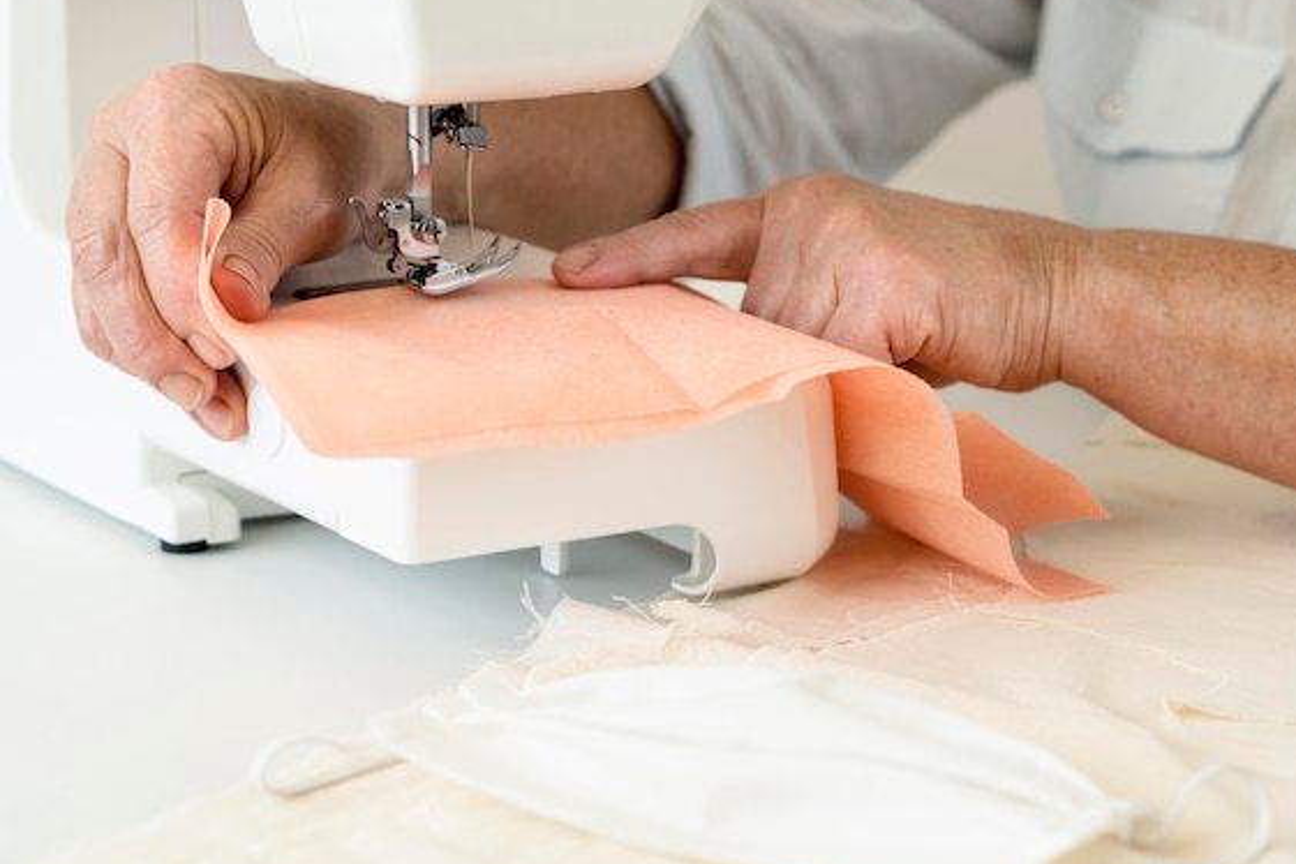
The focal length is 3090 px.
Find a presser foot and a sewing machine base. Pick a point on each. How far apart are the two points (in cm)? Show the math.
Presser foot: pixel (426, 250), depth ≈ 87.2 cm
Sewing machine base: pixel (537, 490), depth ≈ 83.4 cm
Offset across the image ≈ 7.5 cm
Depth offset = 87.2 − 83.4 = 3.8 cm
Total distance = √(offset across the image² + depth offset²) = √(7.5² + 3.8²) = 8.4 cm
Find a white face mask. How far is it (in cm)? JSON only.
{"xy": [786, 777], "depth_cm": 70.6}
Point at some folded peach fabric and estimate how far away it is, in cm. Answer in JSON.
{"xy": [636, 396], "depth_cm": 82.3}
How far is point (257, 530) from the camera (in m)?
0.946
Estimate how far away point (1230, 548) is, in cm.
94.6
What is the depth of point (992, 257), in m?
0.960
